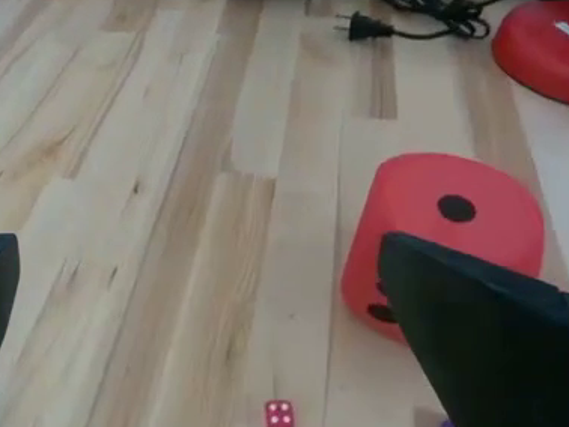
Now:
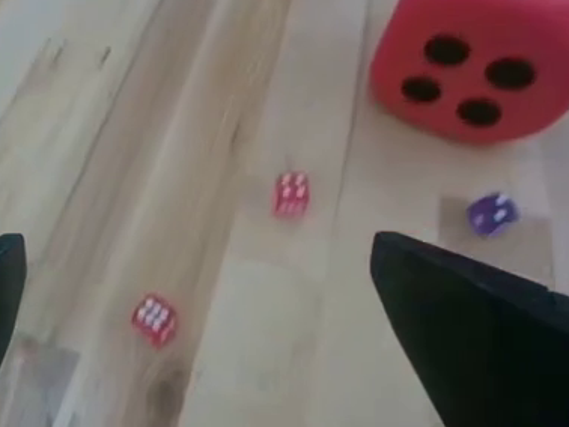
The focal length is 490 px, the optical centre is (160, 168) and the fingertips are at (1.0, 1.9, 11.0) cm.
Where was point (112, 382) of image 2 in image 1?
out of view
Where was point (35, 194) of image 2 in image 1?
[58, 419]
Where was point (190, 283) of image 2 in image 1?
out of view
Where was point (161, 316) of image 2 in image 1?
out of view
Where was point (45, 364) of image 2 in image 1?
out of view
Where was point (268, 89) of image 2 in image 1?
[255, 303]
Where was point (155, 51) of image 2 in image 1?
[156, 269]
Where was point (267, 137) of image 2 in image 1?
[256, 355]
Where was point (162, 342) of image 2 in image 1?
out of view
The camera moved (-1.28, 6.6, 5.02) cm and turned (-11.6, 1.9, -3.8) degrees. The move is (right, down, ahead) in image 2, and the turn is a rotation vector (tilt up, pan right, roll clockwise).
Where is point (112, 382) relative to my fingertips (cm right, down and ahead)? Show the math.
Same point in image 1: out of view, so can't triangulate
Depth ≈ 18.7 cm
Right of the camera = (x - centre x) * depth / focal length = (112 - 160) * 18.7 / 490 = -1.8 cm
Down from the camera = (y - centre y) * depth / focal length = (382 - 168) * 18.7 / 490 = 8.2 cm
Offset = (right, down, depth) - fingertips = (-1.8, 8.2, 18.7) - (1.0, 1.9, 11.0) = (-2.8, 6.3, 7.7) cm
Between the fingers? no
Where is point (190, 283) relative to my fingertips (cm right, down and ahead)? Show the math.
Same point in image 1: out of view, so can't triangulate
Depth ≈ 20.6 cm
Right of the camera = (x - centre x) * depth / focal length = (190 - 160) * 20.6 / 490 = 1.3 cm
Down from the camera = (y - centre y) * depth / focal length = (283 - 168) * 20.6 / 490 = 4.8 cm
Offset = (right, down, depth) - fingertips = (1.3, 4.8, 20.6) - (1.0, 1.9, 11.0) = (0.3, 2.9, 9.6) cm
Between the fingers? no
